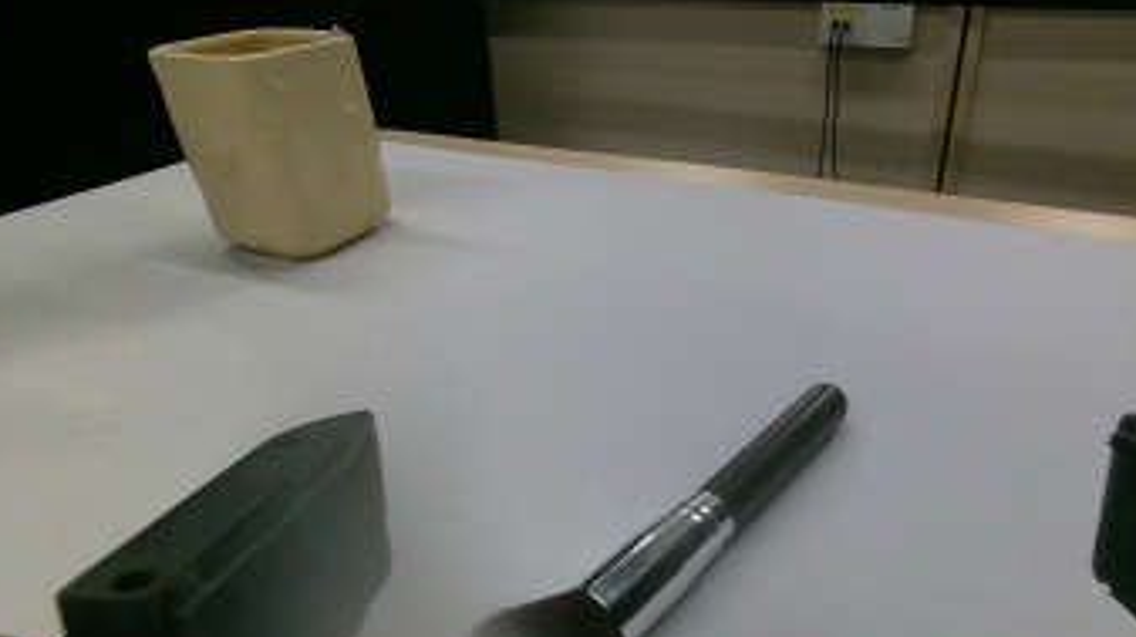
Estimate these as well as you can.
Operator: What's the grasp width for the cup near (278,139), in m? Format: JSON
Robot: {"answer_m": 0.098}
Operator: Which is closer to where the photo was taken from, the brush near (665,557) or the cup near (278,139)? Format: JSON
Robot: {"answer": "brush"}
